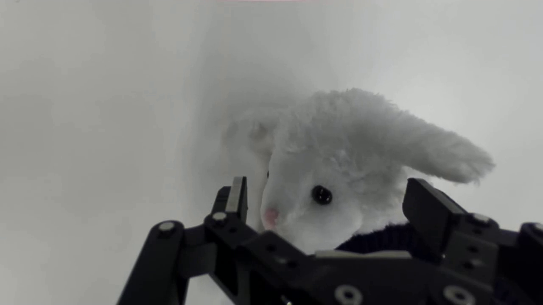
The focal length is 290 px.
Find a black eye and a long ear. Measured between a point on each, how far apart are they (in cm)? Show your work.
Black eye: at (322, 195), depth ≈ 16.8 cm
Long ear: at (445, 151), depth ≈ 12.4 cm
Gap across the image ≈ 5.1 cm
Depth gap = 16.8 - 12.4 = 4.4 cm
Distance = √(gap across the image² + depth gap²) = √(5.1² + 4.4²) = 6.7 cm
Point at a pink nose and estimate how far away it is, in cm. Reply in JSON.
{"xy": [270, 216], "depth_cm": 17.7}
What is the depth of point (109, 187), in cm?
24.8
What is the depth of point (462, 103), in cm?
27.4
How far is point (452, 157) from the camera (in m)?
0.123
